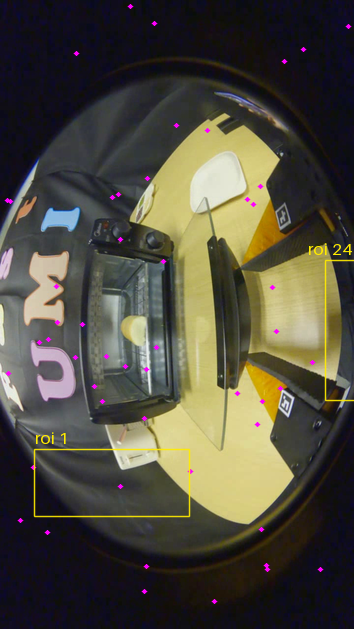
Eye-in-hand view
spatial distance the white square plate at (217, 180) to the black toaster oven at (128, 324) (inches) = 12.9
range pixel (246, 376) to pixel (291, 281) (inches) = 5.4
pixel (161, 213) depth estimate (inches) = 17.2
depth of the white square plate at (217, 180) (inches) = 8.9
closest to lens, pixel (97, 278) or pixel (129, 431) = pixel (97, 278)
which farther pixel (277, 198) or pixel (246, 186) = pixel (246, 186)
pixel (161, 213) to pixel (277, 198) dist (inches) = 18.4
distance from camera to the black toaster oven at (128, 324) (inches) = 10.1
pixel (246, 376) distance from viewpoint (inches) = 7.4
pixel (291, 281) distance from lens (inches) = 5.6
